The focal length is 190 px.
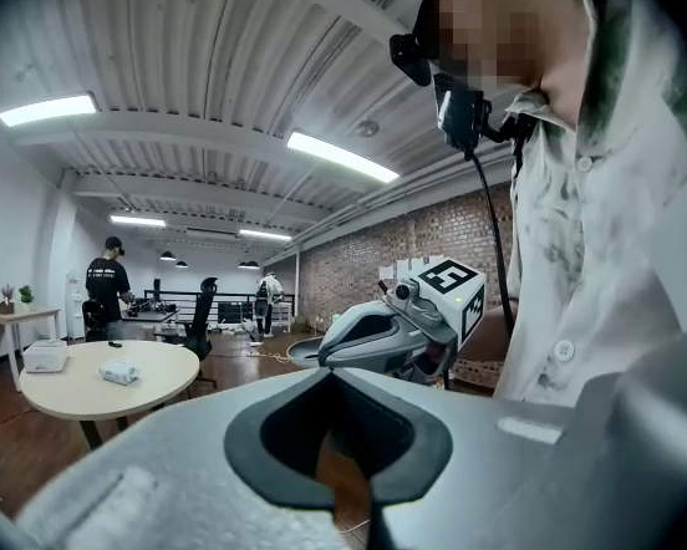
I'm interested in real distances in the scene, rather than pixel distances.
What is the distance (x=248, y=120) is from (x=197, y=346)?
2.433 meters

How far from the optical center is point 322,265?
15.217 ft

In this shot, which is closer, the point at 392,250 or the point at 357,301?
the point at 392,250

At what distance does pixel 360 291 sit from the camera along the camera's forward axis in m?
3.531

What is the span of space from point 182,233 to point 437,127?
608.6 centimetres

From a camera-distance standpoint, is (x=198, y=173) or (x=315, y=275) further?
(x=315, y=275)

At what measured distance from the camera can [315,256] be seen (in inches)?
195.64

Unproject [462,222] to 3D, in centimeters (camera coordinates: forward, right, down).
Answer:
(208.2, 145.1, -64.1)

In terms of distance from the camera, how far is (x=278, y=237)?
4106 mm

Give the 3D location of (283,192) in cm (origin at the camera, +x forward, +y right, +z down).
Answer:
(326.4, -111.4, -157.0)

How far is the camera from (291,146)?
134.8 cm

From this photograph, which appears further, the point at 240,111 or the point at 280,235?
the point at 280,235

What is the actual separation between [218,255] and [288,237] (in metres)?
2.412

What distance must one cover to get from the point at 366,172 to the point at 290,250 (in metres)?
3.932

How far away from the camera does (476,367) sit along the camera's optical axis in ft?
5.883

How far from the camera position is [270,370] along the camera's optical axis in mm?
2317

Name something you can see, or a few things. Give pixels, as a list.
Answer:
- pack (120, 373)

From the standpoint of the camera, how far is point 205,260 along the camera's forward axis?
457.4 cm
